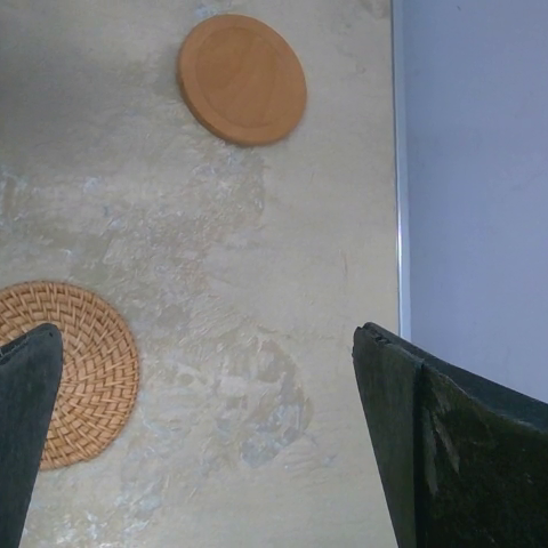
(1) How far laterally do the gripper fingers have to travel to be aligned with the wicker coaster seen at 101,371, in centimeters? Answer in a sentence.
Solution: The left/right displacement of the wicker coaster seen at 101,371 relative to the tool tip is 5.8 cm left.
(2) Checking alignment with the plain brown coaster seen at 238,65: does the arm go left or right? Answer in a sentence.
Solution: For alignment with the plain brown coaster seen at 238,65, the direction of travel is right.
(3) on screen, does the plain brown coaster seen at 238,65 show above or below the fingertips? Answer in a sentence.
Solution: In the camera image, the plain brown coaster seen at 238,65 is above the fingertips.
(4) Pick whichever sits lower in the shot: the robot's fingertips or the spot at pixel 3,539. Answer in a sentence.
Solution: In the shot, the spot at pixel 3,539 appears lower than the robot's fingertips.
